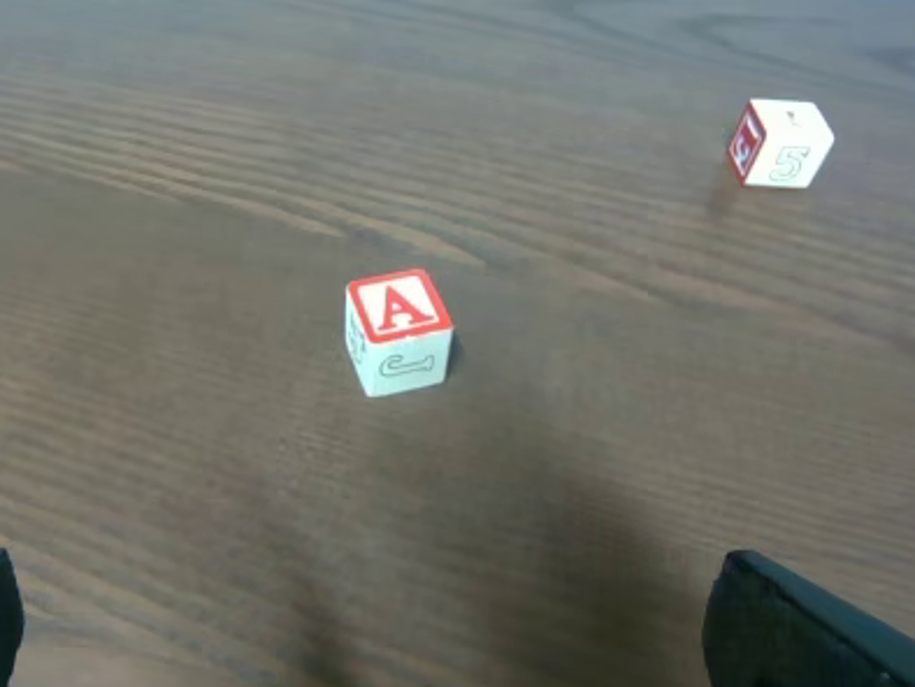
For the fingers to line up with the block at (400,326), the hand should shift 0.015 meters right.
The axial distance from the jaws to the block at (400,326) is 0.155 meters.
